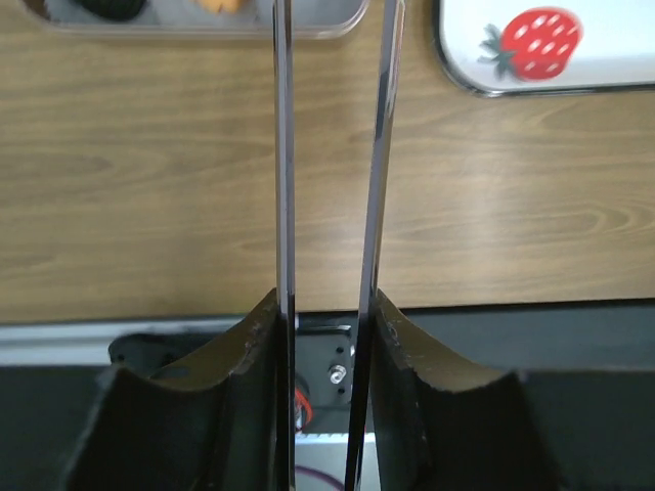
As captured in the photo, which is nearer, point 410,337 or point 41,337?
point 410,337

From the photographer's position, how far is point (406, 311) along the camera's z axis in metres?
0.33

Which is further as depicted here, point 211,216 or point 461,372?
point 211,216

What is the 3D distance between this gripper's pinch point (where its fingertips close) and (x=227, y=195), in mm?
171

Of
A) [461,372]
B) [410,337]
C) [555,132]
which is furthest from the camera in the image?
[555,132]

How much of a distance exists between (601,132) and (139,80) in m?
0.32

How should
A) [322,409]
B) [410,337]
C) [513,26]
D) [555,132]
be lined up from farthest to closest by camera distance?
1. [322,409]
2. [555,132]
3. [513,26]
4. [410,337]

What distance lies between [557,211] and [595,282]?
7.2 centimetres

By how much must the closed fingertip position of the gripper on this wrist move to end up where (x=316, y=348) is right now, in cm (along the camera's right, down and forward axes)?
(-1.0, 6.5, 18.4)

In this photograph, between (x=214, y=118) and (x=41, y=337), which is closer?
(x=214, y=118)

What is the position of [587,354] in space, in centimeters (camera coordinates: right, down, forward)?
(21.9, 9.0, 33.8)

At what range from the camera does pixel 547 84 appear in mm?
255

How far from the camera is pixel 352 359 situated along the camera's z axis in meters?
0.34

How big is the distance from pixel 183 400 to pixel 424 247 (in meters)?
0.28

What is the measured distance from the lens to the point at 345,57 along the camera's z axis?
26.4 centimetres

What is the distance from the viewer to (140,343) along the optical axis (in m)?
0.33

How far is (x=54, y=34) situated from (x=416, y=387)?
31.8 centimetres

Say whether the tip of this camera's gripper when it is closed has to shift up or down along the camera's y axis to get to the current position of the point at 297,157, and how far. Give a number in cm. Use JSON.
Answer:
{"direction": "up", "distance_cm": 8.3}

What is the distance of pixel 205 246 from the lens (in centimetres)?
30.5

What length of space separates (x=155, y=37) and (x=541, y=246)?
0.31m

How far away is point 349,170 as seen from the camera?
0.29 meters

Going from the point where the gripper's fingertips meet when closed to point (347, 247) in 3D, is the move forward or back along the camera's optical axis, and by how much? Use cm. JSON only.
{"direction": "forward", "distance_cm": 15.7}

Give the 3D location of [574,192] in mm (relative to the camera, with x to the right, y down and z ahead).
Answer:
(181, -41, 294)

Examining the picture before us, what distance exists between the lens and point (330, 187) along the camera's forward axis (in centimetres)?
29.2

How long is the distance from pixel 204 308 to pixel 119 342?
0.08 m

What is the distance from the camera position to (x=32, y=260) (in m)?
0.31

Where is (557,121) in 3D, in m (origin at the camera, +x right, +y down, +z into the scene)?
(0.158, -0.089, 0.277)
